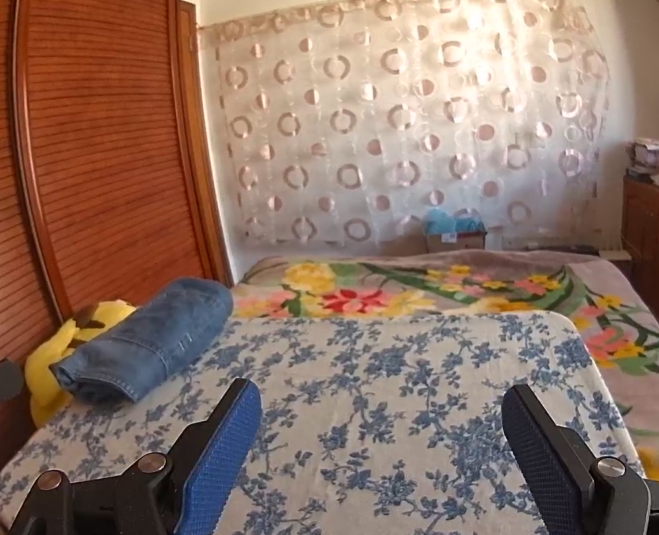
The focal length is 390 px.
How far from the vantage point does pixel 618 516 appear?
0.05m

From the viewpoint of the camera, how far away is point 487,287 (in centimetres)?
120.8

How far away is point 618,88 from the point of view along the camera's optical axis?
5.076 feet

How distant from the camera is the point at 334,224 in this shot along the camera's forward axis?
7.555 feet

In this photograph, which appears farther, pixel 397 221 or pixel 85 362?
pixel 397 221

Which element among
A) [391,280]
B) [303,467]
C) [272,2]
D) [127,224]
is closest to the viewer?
[303,467]

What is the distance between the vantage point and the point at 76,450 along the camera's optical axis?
1.163 feet

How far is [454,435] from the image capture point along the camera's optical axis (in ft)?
1.05

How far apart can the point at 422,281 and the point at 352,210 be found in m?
1.01

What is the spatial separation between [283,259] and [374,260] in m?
0.39

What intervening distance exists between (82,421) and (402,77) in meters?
2.06

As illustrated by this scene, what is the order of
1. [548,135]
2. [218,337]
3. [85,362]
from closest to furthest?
[85,362], [218,337], [548,135]

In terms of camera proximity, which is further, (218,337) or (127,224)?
(127,224)

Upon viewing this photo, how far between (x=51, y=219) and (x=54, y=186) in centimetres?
8.4

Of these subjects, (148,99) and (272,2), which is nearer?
(148,99)

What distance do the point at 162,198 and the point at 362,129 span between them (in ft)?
4.00

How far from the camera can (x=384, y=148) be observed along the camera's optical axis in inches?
81.56

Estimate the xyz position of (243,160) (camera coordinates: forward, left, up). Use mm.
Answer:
(2319, 540, 654)

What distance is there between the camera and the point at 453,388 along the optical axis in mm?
384

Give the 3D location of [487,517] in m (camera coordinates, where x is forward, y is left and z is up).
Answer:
(0.229, -0.112, -0.186)

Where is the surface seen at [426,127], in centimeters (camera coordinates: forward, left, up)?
(197.2, -50.9, 75.9)

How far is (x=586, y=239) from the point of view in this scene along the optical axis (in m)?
1.87

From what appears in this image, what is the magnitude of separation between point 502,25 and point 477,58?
249mm
